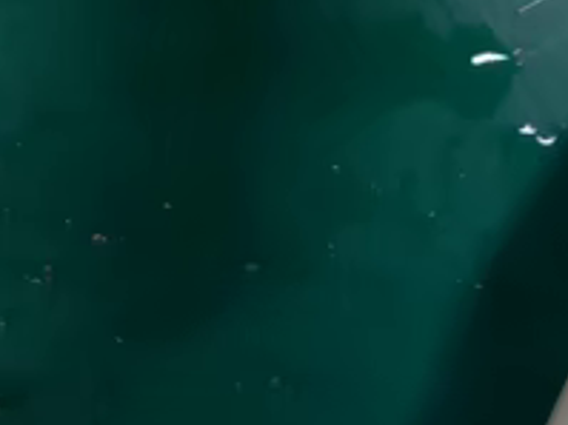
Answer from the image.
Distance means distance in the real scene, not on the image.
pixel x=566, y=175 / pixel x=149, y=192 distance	4.1 centimeters.
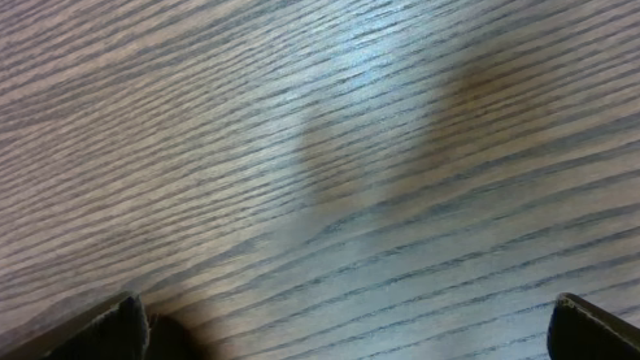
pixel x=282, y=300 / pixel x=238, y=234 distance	3.5 centimeters.
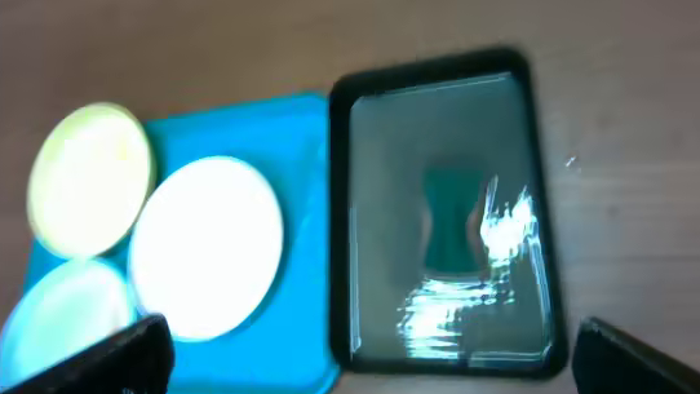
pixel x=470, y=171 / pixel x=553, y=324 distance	14.4 centimeters.
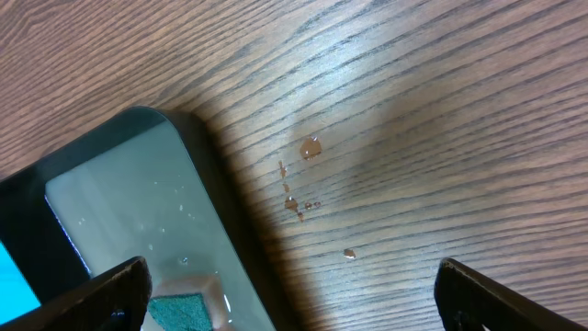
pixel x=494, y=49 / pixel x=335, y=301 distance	19.0 centimeters.
